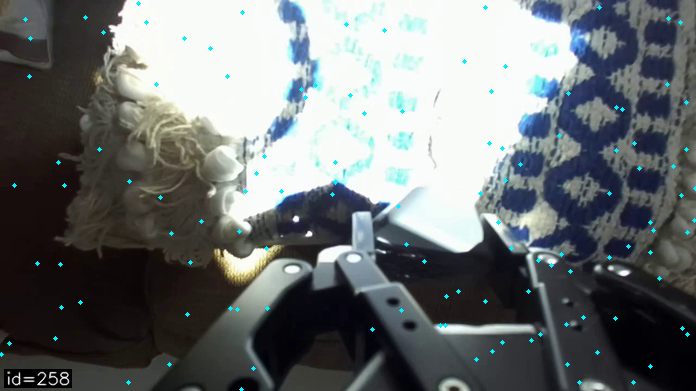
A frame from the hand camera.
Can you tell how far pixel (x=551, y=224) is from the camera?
8.3 in
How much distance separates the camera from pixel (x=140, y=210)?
8.5 in
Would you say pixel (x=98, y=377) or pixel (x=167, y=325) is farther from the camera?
pixel (x=98, y=377)
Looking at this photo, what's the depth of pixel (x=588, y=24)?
8.6 in
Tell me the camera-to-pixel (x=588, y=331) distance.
3.4 in
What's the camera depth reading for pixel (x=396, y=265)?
6.1 in
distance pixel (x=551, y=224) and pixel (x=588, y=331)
5.4 in
